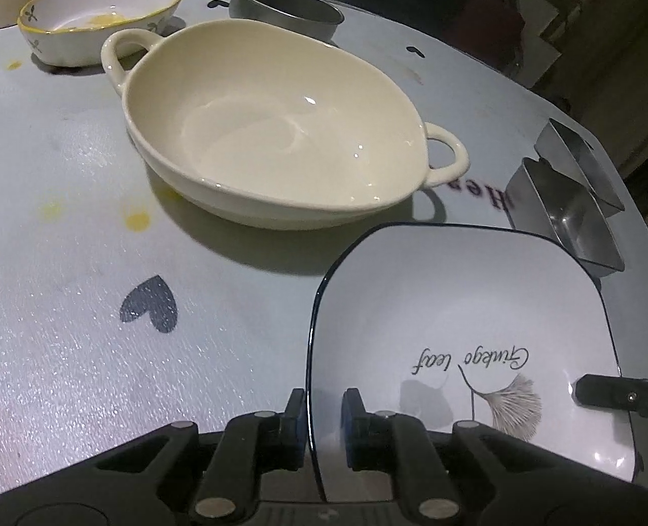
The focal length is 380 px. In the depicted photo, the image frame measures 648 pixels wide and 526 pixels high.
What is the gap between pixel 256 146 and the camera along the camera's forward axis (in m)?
0.24

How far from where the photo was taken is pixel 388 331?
17.6 centimetres

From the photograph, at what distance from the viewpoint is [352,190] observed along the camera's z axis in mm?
243

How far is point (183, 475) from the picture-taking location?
0.07 metres

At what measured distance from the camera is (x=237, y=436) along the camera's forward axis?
0.08 metres

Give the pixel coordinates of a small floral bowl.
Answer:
(95, 16)

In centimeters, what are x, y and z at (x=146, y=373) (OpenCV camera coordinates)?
(-7.9, 4.7, 14.8)

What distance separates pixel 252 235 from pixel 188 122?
97 millimetres

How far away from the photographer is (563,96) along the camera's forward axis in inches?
90.50

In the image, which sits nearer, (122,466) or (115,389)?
(122,466)

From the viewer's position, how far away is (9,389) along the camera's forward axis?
118 millimetres

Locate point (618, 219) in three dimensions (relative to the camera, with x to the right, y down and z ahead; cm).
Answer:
(46.2, -8.6, 46.3)

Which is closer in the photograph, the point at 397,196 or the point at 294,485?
the point at 294,485

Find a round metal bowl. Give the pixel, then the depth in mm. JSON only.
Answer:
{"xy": [288, 6], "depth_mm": 328}

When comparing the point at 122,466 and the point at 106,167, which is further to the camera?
the point at 106,167

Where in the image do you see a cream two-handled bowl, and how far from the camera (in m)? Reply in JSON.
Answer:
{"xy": [278, 127], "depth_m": 0.257}

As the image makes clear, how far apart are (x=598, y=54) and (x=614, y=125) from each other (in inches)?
21.36

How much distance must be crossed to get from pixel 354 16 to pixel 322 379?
48.7cm

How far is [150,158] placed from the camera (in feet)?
0.49

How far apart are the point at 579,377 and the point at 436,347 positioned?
9.8 cm

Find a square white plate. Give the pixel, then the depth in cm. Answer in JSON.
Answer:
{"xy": [460, 325], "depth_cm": 18.9}
